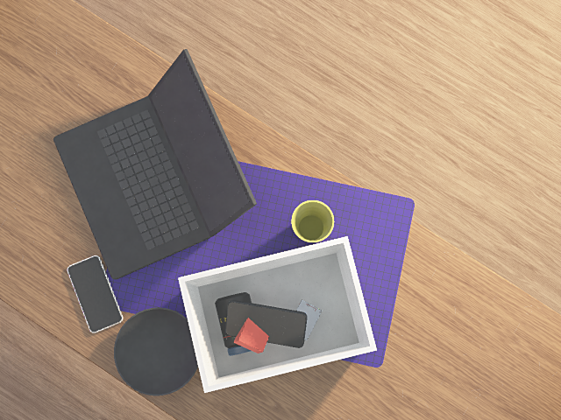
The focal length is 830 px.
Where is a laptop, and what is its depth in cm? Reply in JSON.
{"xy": [155, 173], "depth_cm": 166.3}
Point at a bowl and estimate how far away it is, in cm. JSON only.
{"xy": [155, 352], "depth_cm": 162.4}
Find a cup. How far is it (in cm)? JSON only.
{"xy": [312, 220], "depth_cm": 165.6}
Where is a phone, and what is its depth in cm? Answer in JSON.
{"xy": [95, 294], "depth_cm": 163.6}
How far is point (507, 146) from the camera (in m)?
2.382
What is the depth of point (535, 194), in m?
2.363
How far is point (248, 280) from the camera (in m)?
1.642
